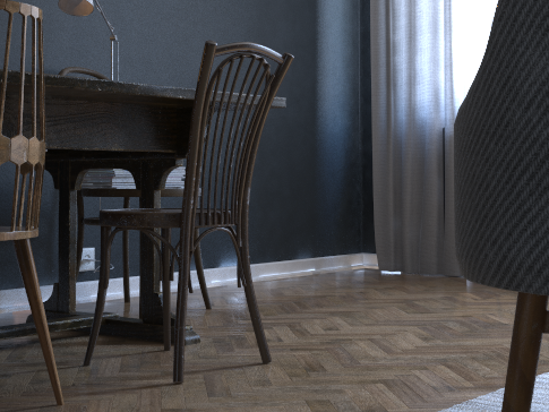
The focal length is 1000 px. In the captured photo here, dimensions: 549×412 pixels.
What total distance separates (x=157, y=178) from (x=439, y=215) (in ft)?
7.79

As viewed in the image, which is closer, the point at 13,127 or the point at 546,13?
the point at 546,13

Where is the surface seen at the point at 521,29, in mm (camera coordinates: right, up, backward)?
(270, 192, -1091)

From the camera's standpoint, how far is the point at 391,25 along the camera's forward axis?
5.21m

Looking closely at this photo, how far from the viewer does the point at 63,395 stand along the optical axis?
227cm

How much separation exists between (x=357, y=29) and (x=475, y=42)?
0.83 m

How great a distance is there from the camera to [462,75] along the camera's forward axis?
4.98 meters

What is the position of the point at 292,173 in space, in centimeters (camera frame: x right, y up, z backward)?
(9, 16, -506)

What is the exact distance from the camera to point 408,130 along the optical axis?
5.14 m

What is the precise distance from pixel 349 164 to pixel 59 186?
2.43 m

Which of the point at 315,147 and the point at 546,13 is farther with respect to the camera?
the point at 315,147

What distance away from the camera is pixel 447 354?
2796 millimetres

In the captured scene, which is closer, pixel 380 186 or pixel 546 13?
pixel 546 13

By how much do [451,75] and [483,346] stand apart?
232cm

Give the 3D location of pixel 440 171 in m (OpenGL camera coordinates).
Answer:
(0.84, 0.18, -5.07)

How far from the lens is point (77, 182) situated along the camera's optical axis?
3.26 meters

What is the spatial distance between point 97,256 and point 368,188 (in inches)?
75.9

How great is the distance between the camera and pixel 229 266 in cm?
469

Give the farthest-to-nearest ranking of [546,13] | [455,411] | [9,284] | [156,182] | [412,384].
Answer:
[9,284] → [156,182] → [412,384] → [455,411] → [546,13]

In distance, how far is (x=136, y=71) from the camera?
4203mm

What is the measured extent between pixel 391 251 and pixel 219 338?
2294 mm

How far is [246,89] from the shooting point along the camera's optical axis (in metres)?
4.77

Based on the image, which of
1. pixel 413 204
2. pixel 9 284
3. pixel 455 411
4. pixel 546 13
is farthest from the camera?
pixel 413 204
